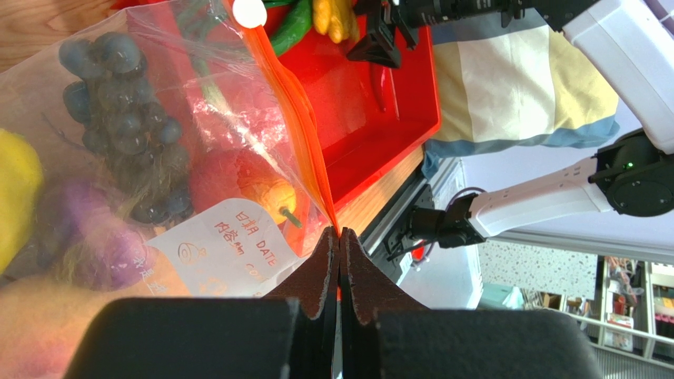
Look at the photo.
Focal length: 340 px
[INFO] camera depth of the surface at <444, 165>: 32 inches
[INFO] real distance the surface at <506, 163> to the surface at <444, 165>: 6 inches
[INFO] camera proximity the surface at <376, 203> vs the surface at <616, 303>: the surface at <376, 203>
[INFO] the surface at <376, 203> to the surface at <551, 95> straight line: 14 inches
